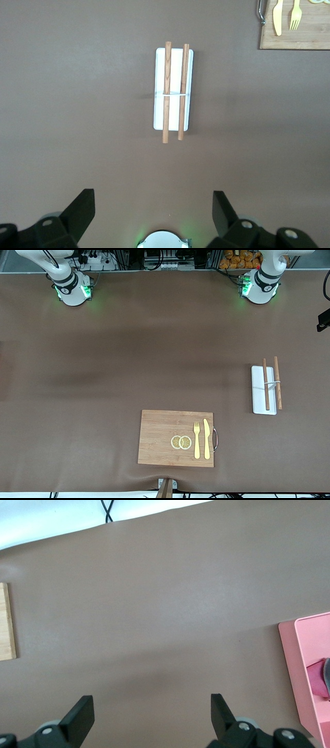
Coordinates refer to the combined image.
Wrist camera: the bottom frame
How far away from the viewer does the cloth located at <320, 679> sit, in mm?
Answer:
The camera is separated from the cloth located at <320, 679> by 534 mm.
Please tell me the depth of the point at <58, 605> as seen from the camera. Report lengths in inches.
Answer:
The depth of the point at <58, 605> is 24.3 in.
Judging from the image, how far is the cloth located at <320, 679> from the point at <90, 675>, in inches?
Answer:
A string stretched from the cloth located at <320, 679> to the point at <90, 675> would measure 25.7 in.
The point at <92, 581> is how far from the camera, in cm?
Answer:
The point at <92, 581> has a depth from the camera of 61.2 cm.
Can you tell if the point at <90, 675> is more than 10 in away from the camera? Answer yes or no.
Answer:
yes
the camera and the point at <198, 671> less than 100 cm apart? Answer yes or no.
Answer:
yes
